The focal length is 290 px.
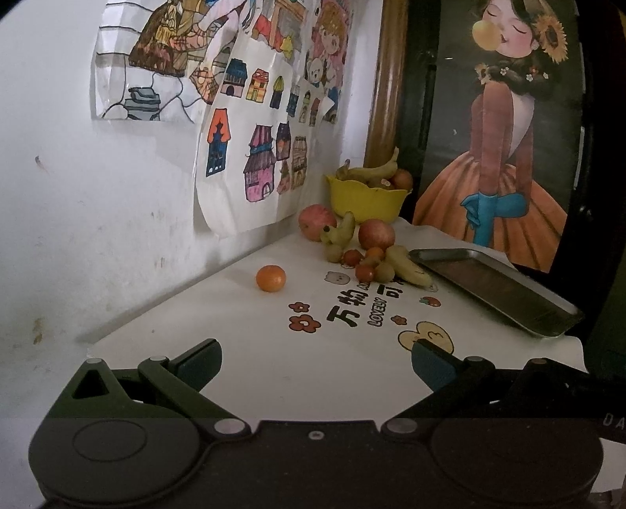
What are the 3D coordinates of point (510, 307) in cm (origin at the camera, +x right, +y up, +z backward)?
(29.5, -7.5, -36.3)

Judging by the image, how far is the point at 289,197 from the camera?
1.728 feet

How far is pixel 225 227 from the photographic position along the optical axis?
335 millimetres

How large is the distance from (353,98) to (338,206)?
353mm

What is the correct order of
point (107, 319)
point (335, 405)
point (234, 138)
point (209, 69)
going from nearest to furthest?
point (335, 405) → point (107, 319) → point (209, 69) → point (234, 138)

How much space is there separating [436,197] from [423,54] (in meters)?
0.54

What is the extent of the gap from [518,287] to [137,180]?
58.7 cm

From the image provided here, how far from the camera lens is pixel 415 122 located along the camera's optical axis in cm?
91.7

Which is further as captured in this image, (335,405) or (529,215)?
(529,215)

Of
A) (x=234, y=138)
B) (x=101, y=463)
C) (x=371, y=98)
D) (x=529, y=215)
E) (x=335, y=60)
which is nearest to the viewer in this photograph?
(x=101, y=463)

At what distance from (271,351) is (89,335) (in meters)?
0.17

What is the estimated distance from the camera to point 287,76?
0.40m

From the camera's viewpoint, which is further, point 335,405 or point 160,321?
point 160,321

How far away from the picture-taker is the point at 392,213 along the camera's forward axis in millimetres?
680

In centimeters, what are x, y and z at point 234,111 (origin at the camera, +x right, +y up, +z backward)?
(-9.6, 17.6, -32.4)

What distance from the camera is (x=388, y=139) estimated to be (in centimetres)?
76.5

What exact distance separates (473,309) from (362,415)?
25.6 cm

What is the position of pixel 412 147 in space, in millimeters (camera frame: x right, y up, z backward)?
(348, 378, -946)

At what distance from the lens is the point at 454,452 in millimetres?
44

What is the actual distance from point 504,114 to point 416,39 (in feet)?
1.34

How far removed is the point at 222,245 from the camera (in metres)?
0.38

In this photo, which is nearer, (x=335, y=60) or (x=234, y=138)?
(x=234, y=138)

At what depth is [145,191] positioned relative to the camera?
0.23 metres
